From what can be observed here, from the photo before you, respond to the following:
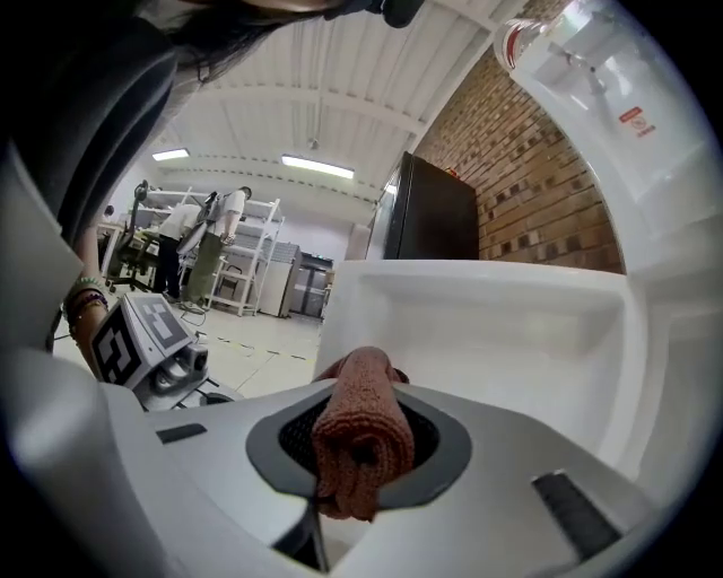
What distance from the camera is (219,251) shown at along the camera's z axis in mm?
1667

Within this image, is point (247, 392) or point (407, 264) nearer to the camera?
point (407, 264)

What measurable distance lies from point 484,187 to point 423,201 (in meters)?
0.42

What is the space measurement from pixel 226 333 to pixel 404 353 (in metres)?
1.57

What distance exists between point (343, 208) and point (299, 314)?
2774 mm

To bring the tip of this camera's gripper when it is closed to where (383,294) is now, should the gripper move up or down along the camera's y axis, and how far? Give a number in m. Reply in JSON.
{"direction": "up", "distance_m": 0.048}

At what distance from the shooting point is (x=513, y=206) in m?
0.51

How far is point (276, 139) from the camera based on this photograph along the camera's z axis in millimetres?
2359

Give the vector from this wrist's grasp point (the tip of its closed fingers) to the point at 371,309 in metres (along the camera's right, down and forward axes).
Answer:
(0.016, -0.031, 0.069)

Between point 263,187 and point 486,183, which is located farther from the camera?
point 263,187

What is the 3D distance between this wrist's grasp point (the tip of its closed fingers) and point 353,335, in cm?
6.0

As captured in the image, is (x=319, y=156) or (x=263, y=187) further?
(x=263, y=187)

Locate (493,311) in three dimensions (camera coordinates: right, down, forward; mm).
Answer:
(118, 20, 131)

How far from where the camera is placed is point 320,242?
4051 millimetres

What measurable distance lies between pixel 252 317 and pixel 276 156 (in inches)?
125.93

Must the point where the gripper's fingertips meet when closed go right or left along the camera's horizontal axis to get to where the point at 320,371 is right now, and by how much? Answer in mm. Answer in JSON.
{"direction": "left", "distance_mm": 37}

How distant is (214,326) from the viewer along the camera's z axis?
1227 millimetres

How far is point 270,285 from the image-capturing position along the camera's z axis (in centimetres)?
353.0

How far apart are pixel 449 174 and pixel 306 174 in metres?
3.58

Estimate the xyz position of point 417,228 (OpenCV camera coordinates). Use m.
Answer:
(0.194, -0.213, 0.568)

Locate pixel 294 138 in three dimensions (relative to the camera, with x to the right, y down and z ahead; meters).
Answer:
(-1.217, -2.702, 2.343)

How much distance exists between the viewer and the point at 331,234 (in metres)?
4.12

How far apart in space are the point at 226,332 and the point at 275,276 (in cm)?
259.6

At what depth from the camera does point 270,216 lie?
8.684 ft

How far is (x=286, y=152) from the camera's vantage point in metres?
2.66

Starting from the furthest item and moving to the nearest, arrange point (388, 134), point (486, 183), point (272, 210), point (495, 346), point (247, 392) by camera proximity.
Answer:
1. point (272, 210)
2. point (388, 134)
3. point (486, 183)
4. point (247, 392)
5. point (495, 346)

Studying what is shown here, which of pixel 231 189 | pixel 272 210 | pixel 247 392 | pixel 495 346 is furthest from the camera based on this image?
pixel 231 189
